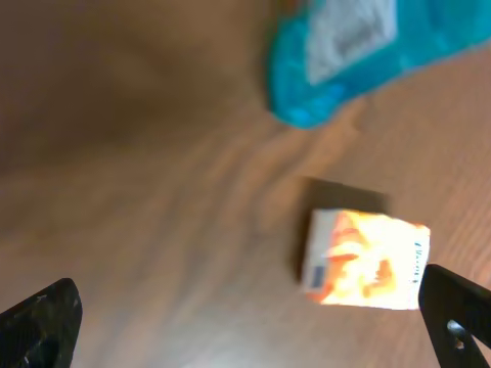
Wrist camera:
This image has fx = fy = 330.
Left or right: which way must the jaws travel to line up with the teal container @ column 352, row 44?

That's right.

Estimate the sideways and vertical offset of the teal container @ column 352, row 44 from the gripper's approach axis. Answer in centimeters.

The gripper should go 4.6 cm right and 6.6 cm up.

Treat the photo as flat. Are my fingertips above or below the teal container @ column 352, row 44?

In the photo, the fingertips are below the teal container @ column 352, row 44.

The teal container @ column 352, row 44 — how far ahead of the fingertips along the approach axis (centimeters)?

7.9 cm forward.

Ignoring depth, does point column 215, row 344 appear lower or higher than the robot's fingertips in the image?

Point column 215, row 344 is lower in the image.

